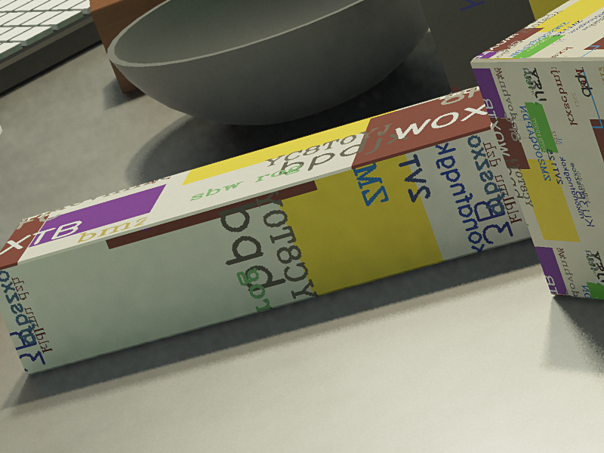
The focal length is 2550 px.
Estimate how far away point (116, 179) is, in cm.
101.6
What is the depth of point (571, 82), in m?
0.69
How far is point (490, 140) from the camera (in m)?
0.78
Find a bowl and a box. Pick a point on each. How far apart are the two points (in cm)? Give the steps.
Bowl: pixel (268, 66), depth ≈ 95.9 cm
Box: pixel (259, 232), depth ≈ 80.0 cm
Offset across the image ≈ 6.2 cm
Depth offset = 95.9 − 80.0 = 15.9 cm
Straight-line distance = √(offset across the image² + depth offset²) = √(6.2² + 15.9²) = 17.1 cm
